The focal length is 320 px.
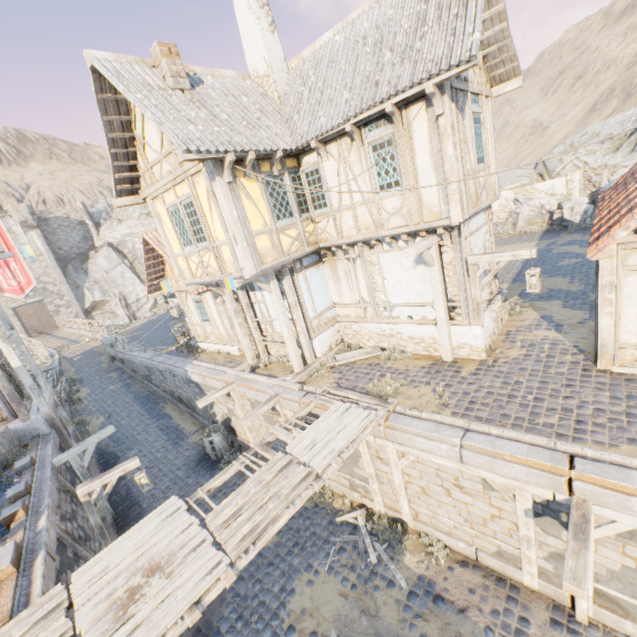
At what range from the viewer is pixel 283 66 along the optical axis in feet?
35.4

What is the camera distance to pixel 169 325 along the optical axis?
80.8ft

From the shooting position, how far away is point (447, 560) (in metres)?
7.60

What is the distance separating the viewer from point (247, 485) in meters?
6.70

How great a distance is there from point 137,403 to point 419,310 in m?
16.6

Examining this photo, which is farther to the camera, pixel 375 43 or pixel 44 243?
pixel 44 243

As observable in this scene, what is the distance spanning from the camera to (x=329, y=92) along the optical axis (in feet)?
29.4

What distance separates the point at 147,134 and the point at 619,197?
1258cm

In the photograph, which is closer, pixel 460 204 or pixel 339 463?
pixel 339 463

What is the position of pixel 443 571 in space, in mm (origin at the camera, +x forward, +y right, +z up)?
(7406, 2905, -5890)

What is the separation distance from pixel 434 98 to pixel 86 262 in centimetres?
5010

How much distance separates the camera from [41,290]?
126 feet

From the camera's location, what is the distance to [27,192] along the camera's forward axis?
69375mm

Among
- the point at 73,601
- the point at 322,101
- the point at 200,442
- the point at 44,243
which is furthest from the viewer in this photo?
the point at 44,243

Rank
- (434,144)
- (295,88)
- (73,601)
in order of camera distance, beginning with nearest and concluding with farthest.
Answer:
1. (73,601)
2. (434,144)
3. (295,88)

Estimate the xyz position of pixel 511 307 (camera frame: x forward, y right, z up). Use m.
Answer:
(11.89, 7.19, 0.43)

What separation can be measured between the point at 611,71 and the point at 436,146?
91.0 m

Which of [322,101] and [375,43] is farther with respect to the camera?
[322,101]

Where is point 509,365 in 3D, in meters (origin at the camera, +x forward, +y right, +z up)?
(8.58, 5.13, -1.27)

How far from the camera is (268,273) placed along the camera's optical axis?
32.3 ft

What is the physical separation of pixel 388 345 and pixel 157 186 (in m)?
8.87

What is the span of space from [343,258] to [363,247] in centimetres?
101

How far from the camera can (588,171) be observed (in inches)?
776
